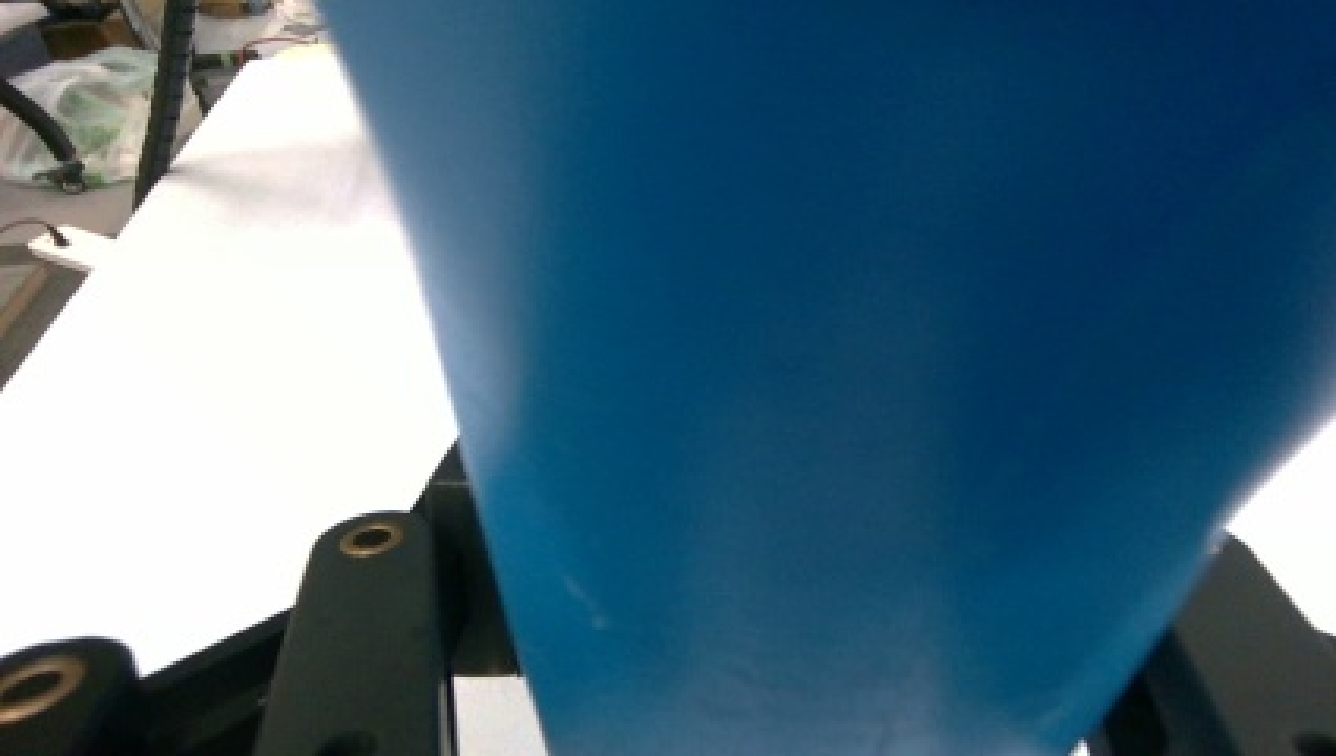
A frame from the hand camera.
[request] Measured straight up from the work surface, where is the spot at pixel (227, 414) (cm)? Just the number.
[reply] 0.0
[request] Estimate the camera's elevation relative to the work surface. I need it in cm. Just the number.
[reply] 15.2
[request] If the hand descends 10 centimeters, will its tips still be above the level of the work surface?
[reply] No
